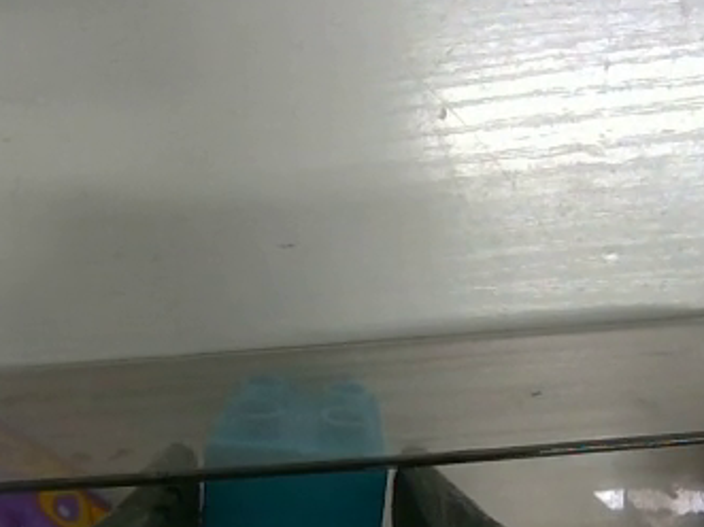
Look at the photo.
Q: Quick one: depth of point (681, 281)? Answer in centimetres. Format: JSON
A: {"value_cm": 16.9}
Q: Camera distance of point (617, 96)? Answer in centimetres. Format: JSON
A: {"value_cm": 16.2}
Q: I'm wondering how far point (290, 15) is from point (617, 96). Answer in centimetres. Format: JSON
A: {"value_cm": 6.3}
